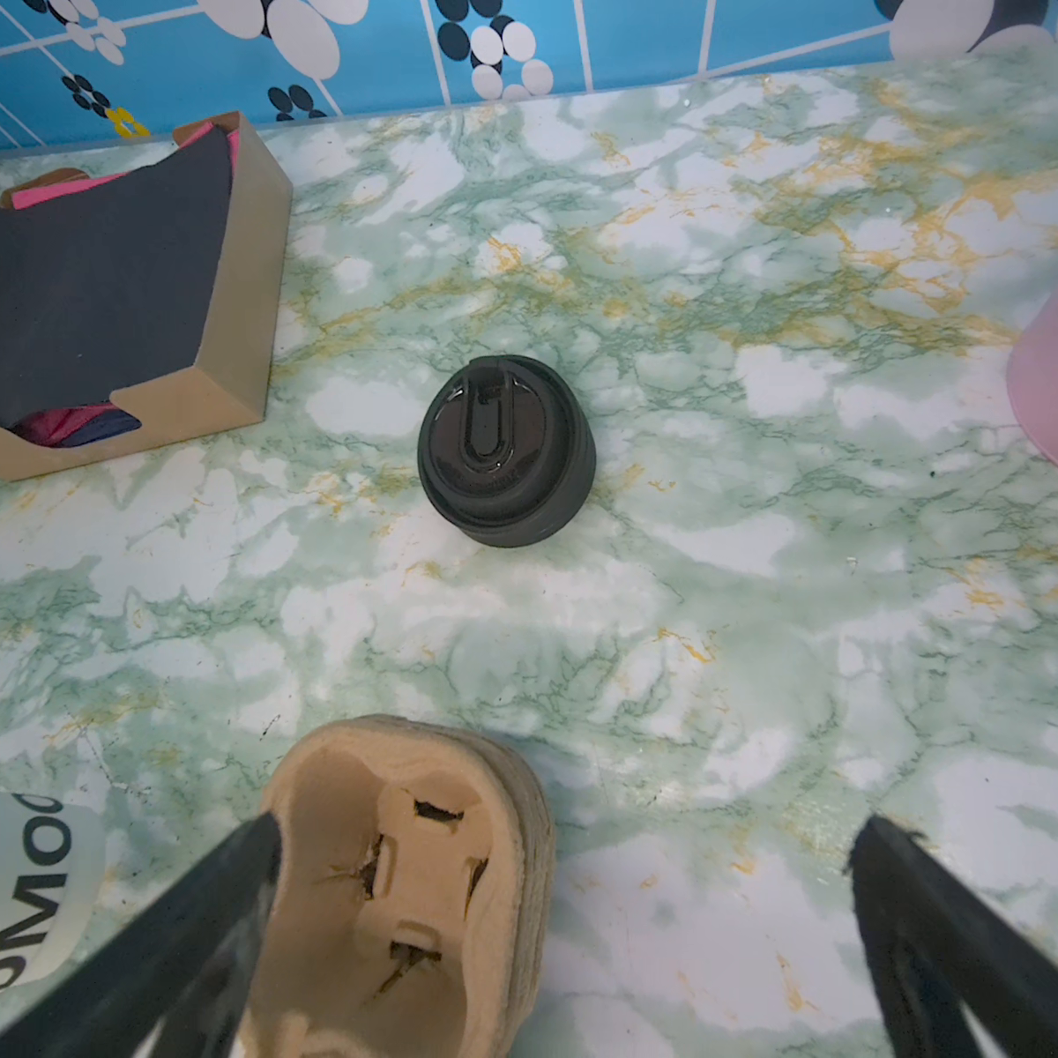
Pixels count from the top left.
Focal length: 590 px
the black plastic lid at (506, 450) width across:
8.9 centimetres
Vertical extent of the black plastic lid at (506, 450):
4.7 centimetres
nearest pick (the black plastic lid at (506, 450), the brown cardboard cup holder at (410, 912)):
the brown cardboard cup holder
